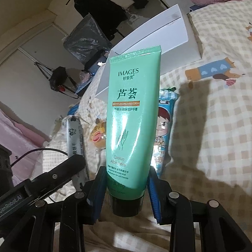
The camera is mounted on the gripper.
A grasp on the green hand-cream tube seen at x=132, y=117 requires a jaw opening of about 3.7 cm.
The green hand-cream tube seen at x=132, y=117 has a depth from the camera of 9.2 cm.
